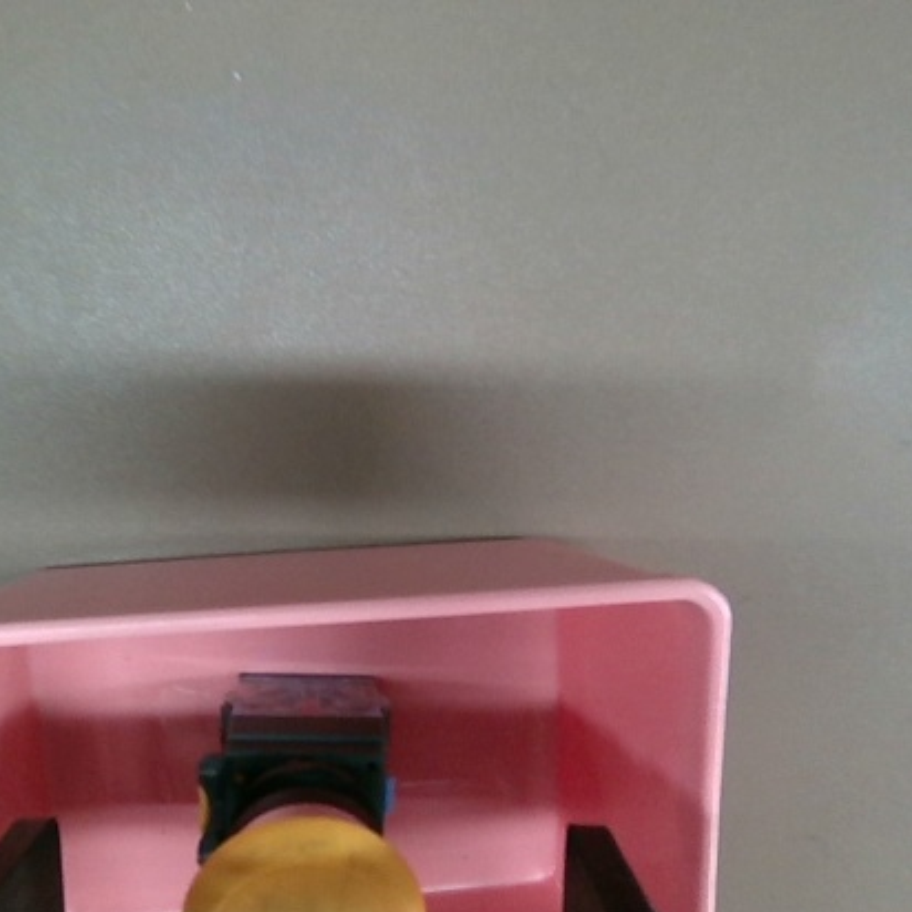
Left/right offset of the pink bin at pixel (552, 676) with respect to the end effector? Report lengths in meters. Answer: 0.055 meters to the right
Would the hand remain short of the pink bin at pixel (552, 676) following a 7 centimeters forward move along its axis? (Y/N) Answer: N
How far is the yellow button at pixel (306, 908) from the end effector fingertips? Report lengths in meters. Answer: roughly 0.034 meters
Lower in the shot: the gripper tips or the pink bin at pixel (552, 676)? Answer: the gripper tips
